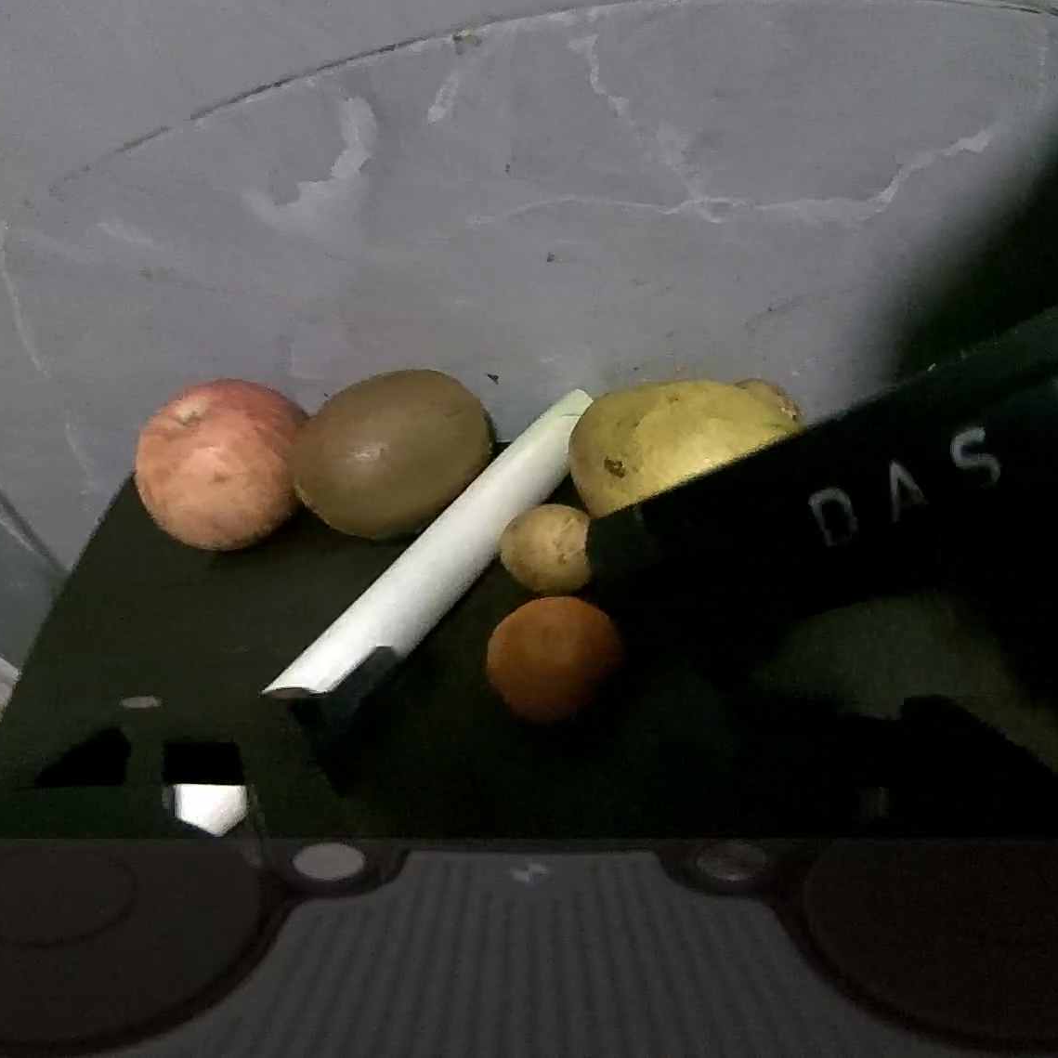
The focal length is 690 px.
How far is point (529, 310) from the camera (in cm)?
20.5
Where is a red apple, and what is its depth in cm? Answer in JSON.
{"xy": [212, 476], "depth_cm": 21.4}
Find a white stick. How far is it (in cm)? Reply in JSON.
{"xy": [393, 615], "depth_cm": 18.6}
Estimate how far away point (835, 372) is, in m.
0.199
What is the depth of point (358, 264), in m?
0.202
